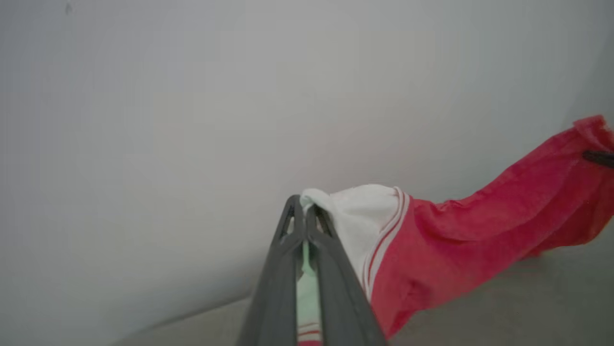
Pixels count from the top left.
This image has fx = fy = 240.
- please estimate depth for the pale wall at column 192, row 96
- Around 296 millimetres.
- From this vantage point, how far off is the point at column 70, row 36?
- Around 242 millimetres.
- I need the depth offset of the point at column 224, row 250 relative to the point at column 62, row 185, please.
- Around 123 millimetres.
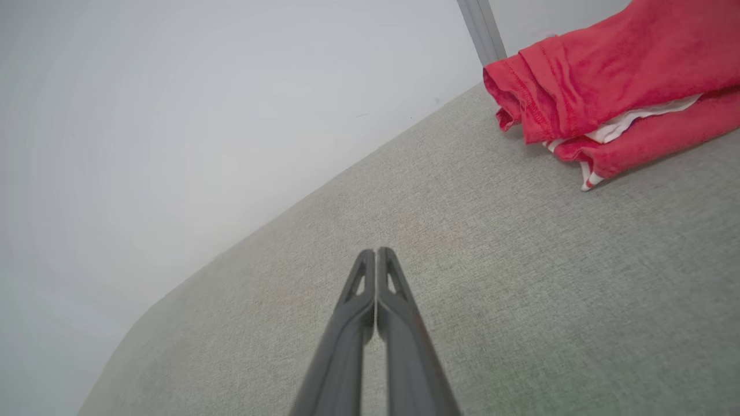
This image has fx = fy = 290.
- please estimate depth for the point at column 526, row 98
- Around 231 millimetres.
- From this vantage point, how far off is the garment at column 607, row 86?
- Around 199 millimetres.
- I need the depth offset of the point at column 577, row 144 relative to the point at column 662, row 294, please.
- Around 73 millimetres.
